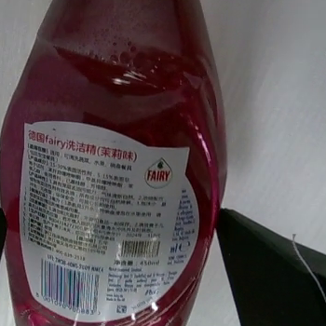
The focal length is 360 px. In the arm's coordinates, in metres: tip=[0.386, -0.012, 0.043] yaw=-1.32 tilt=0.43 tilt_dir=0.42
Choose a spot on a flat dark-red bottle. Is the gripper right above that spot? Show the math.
Flat dark-red bottle: at (112, 195)
Where the gripper would land: (113, 217)
Error right in the picture ≈ 0.001 m
Error up in the picture ≈ 0.019 m
Picture right, in the arm's axes = (cos(yaw), sin(yaw)) = (cos(-1.32), sin(-1.32)) = (0.248, -0.969)
Picture up, in the arm's axes = (-sin(yaw), cos(yaw)) = (0.969, 0.248)
Move = error right * picture right + error up * picture up = 0.001 * (0.248, -0.969) + 0.019 * (0.969, 0.248) = (0.019, 0.004) m
Target = tip + move = (0.386, -0.012) + (0.019, 0.004) = (0.405, -0.008) m
Distance to move = sqrt(0.019^2 + 0.004^2) = 0.019 m
Lined up (within 0.02 m)? 0.019 < 0.02, so yes
